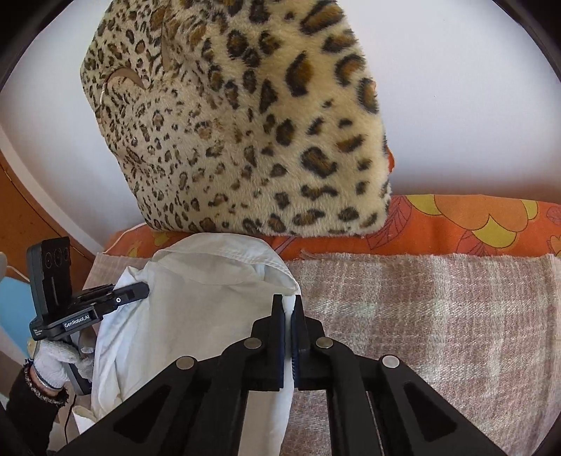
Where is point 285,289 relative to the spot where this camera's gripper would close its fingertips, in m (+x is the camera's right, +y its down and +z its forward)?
(0.001, -0.005, 0.015)

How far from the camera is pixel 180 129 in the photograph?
0.558 ft

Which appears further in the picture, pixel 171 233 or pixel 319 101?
pixel 171 233

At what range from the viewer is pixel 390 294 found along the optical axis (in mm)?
120

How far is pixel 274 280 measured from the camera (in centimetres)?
15.3

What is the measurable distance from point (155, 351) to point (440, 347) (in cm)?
22.4

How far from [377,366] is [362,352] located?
0.154 ft

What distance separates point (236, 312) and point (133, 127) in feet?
0.823

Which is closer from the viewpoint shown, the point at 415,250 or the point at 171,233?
the point at 415,250

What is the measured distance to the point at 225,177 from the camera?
0.593 feet

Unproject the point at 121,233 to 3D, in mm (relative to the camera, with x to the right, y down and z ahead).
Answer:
(-428, -27, 452)

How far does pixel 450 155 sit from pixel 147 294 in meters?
0.354

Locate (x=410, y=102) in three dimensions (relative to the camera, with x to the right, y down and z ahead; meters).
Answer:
(0.118, -0.131, 0.143)

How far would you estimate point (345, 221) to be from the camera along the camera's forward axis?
0.497 ft

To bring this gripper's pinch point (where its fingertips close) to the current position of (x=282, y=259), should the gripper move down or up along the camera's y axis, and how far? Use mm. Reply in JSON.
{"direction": "up", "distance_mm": 24}

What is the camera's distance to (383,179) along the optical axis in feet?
0.434

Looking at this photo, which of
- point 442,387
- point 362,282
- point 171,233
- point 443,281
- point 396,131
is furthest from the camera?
point 171,233

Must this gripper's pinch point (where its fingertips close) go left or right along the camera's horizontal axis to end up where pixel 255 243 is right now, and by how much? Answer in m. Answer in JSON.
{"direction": "left", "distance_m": 0.024}

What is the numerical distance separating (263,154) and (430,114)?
16.5 centimetres

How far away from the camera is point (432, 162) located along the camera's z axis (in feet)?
0.565

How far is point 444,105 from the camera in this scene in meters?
0.129

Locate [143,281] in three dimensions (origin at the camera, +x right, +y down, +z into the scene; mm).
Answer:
(-160, 44, 206)

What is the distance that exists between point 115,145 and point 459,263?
40.8cm

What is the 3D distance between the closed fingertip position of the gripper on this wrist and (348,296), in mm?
41

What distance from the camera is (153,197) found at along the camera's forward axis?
0.838 ft

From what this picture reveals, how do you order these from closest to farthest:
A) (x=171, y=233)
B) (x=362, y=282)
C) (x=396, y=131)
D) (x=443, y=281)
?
(x=443, y=281) < (x=362, y=282) < (x=396, y=131) < (x=171, y=233)

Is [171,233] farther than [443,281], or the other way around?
[171,233]
